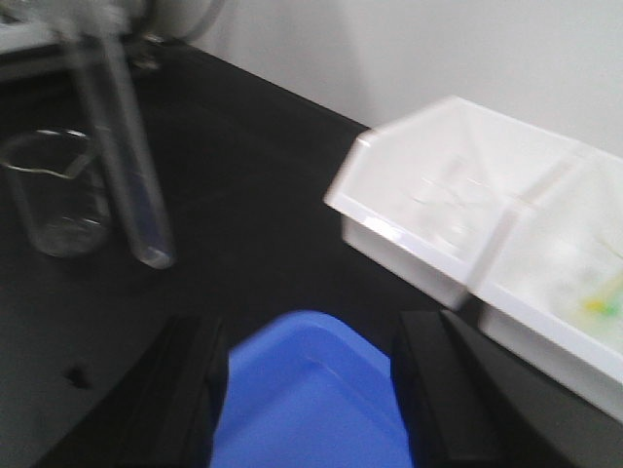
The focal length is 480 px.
So is the spot at pixel (38, 157) further from the camera than 1000 millimeters, would you say? True or false?

False

So is the spot at pixel (67, 397) further from the camera than 460 millimeters, would you say? True or false?

False

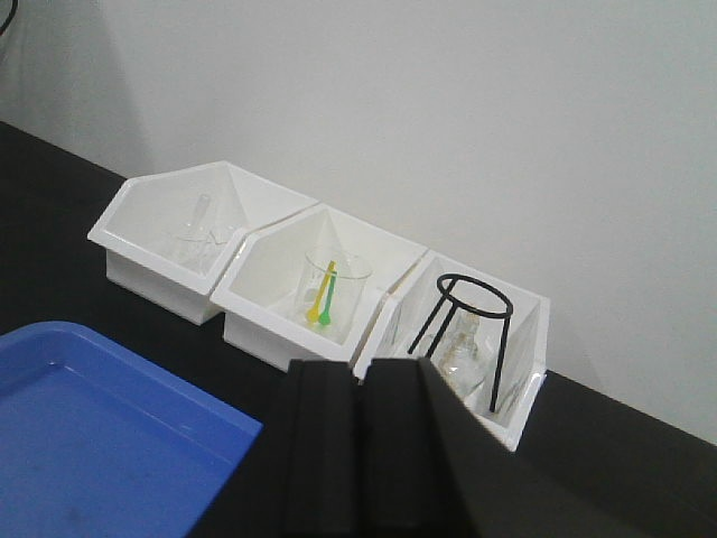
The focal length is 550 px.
So is the spot at pixel (195, 206) further from the camera than 500 millimeters, would you say? True or false?

True

So is the spot at pixel (486, 38) further from the camera than 1000 millimeters, would you say? True or false?

False

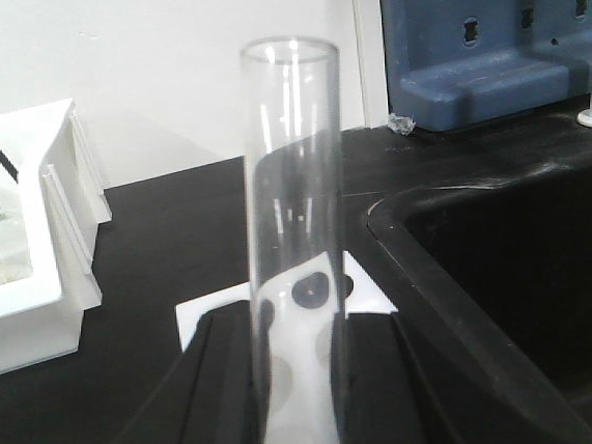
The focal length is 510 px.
So is the spot at pixel (504, 123) further from the camera than 400 millimeters, would you say? True or false?

True

So is the spot at pixel (57, 260) further from the camera than 500 millimeters, would you say? True or false?

False

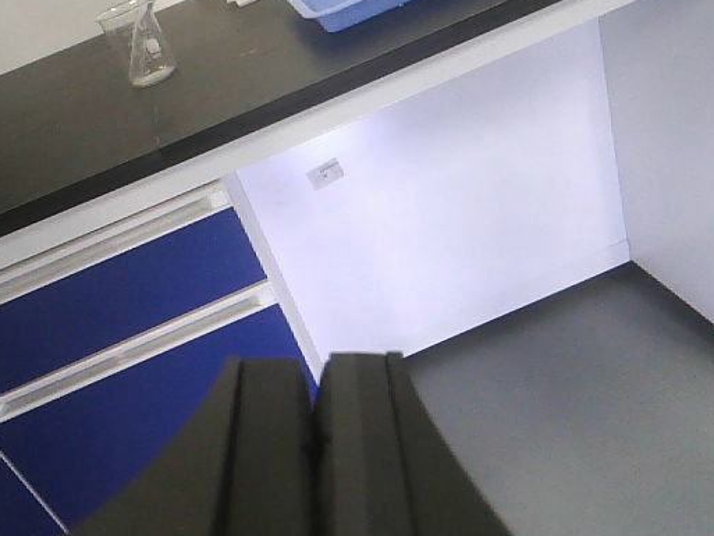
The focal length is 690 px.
So is the spot at pixel (25, 155) further from the camera than 390 millimeters, would you say? True or false?

True

So is the spot at pixel (145, 27) further from the camera than 500 millimeters, would you say? True or false?

True

